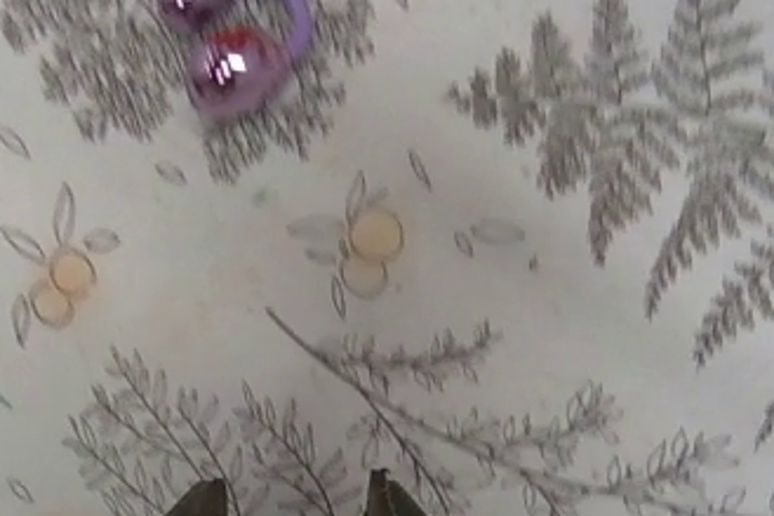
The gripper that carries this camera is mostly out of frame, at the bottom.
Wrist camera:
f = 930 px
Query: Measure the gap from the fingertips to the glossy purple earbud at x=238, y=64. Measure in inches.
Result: 3.0 in
